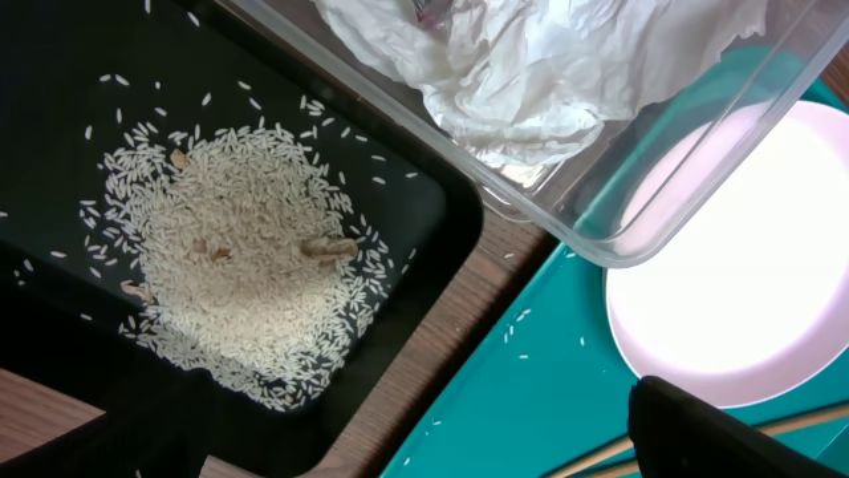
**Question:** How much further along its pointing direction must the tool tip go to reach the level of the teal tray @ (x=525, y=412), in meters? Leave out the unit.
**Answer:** 0.134

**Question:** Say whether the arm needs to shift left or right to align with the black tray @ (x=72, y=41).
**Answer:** left

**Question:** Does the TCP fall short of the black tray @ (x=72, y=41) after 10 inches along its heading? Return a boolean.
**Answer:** false

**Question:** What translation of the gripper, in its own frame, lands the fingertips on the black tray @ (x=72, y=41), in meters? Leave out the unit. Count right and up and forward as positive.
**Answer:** (-0.163, 0.068, 0.146)

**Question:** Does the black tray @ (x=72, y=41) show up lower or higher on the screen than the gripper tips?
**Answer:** higher

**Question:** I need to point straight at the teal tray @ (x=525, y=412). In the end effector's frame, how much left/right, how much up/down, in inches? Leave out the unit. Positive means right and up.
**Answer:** (2.6, -6.0)

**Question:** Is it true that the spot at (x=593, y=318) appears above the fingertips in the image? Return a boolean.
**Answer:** true

